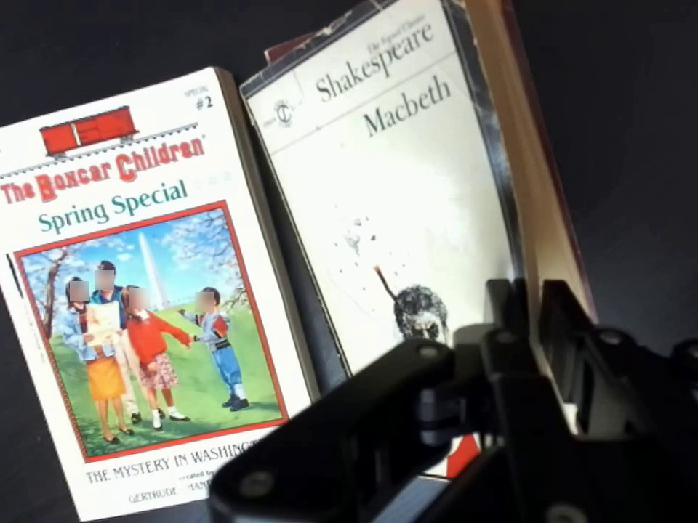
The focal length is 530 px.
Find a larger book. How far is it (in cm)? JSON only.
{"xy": [115, 187], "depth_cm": 24.7}
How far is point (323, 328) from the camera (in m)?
0.257
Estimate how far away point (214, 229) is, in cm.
24.7
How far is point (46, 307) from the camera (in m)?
0.255
